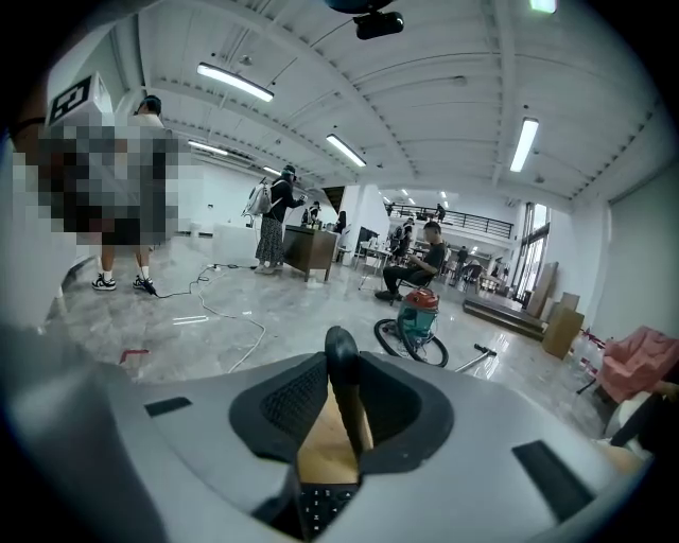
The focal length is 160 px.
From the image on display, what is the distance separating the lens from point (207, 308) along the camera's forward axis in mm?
993

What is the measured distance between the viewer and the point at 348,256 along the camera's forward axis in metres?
4.785

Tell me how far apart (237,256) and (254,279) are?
126.3 centimetres

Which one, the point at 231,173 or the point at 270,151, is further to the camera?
the point at 231,173

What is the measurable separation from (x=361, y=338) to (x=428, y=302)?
58.1 cm

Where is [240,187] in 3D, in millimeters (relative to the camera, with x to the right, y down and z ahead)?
(-3638, -3109, 4738)

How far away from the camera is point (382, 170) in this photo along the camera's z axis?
149.72 inches

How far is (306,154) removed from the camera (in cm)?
378.4

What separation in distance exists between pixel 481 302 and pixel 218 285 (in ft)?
14.310

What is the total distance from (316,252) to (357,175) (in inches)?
147.54

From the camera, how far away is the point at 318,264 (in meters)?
2.316

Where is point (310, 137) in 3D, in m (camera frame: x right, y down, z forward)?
(-0.724, -3.099, 2.938)

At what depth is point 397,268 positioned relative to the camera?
2.047 metres

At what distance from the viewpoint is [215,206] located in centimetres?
438.6

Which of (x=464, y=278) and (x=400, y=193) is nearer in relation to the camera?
(x=464, y=278)

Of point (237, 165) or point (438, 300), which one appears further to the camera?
point (237, 165)

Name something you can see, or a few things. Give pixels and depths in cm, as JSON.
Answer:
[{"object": "black remote", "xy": [342, 372], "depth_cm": 10.3}]

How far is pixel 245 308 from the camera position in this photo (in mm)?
1174
